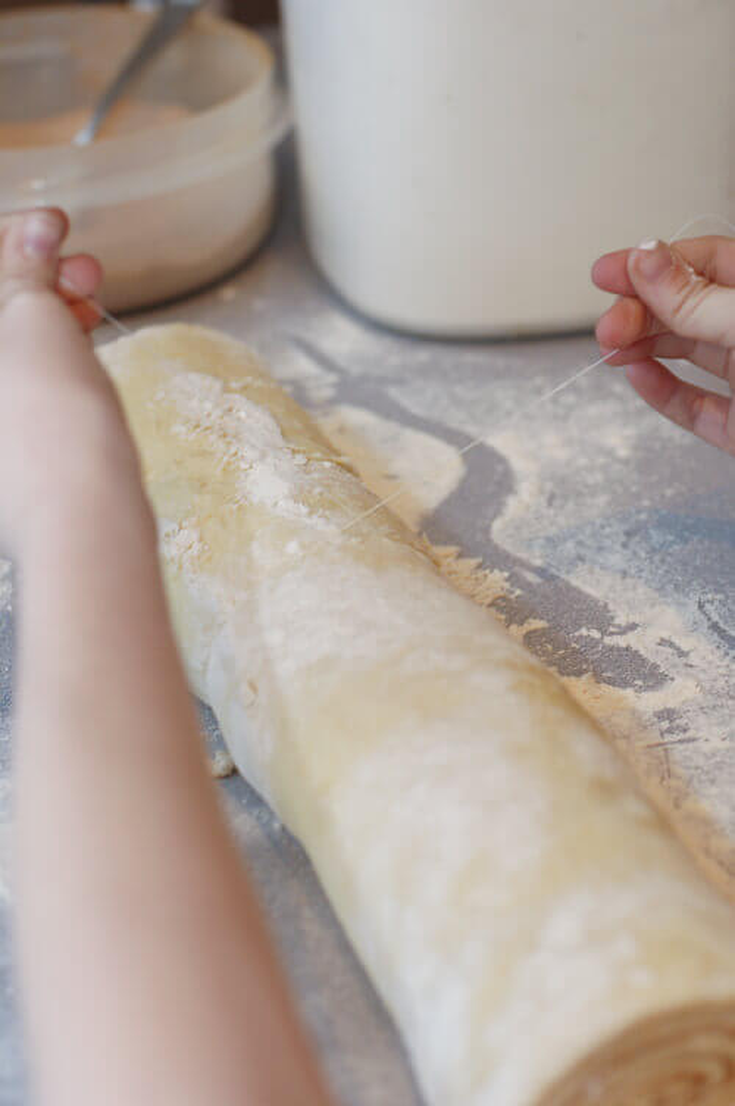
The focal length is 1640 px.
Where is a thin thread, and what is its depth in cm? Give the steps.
Position in the image: (488, 433)
Opposite edges: (341, 530), (618, 350)
Size in pixels = sqrt((618 - 341)**2 + (530 - 350)**2) = 330 px
Real size ~ 12.0 cm
Depth = focal length * real size / size in pixels = 1640 * 12.0 / 330 = 59.6 cm
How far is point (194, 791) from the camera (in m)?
0.370
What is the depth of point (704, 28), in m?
0.581
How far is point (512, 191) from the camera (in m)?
0.609
